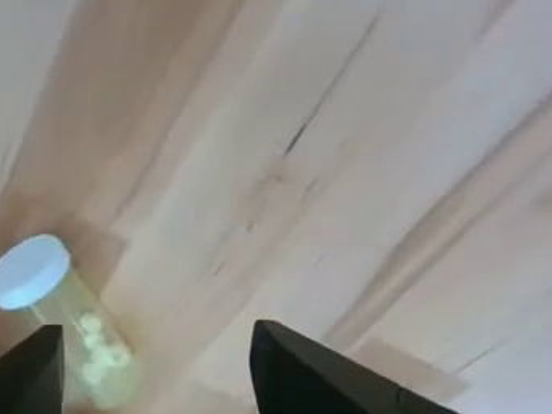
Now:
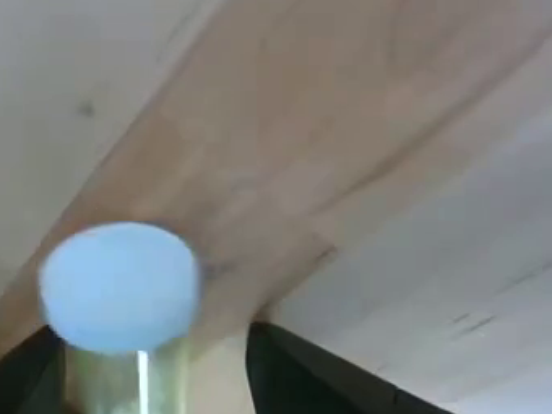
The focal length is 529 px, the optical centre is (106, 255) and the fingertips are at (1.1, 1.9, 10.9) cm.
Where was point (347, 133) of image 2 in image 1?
[107, 178]
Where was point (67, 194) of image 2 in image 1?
out of view
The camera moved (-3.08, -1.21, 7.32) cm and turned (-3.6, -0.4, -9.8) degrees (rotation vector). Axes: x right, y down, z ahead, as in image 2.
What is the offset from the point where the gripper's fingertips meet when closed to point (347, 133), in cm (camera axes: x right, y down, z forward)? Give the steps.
In image 1: (107, 178)
Lens distortion: small
With the camera's turn undone = (107, 178) rotated by (3.6, 0.4, 9.8) degrees = (127, 145)
Shift in x = 127 - 347 = -220 px
Pixels from centre = 127 - 106 = 21 px
Depth = (focal length · move right - pixels from centre · move ahead) / shift = (529 · (-3.08) - 21 · 7.32) / (-220) = (-1629.32 - 153.72) / (-220) = -1783.04 / (-220) = 8.1 cm
Right of the camera = (x - centre x) · depth / focal length = (347 - 106) · 8.1 / 529 = 3.7 cm
Down from the camera = (y - centre y) · depth / focal length = (133 - 255) · 8.1 / 529 = -1.9 cm
Offset = (right, down, depth) - fingertips = (3.7, -1.9, 8.1) - (1.1, 1.9, 10.9) = (2.6, -3.8, -2.8) cm
Would the fingertips close on that exact spot? no
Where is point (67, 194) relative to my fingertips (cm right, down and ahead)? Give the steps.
In image 1: out of view, so can't triangulate
Depth by eye ≈ 9.8 cm
Right of the camera = (x - centre x) · depth / focal length = (67 - 106) · 9.8 / 529 = -0.7 cm
Down from the camera = (y - centre y) · depth / focal length = (194 - 255) · 9.8 / 529 = -1.1 cm
Offset = (right, down, depth) - fingertips = (-0.7, -1.1, 9.8) - (1.1, 1.9, 10.9) = (-1.8, -3.0, -1.1) cm
Would the fingertips close on that exact spot? no
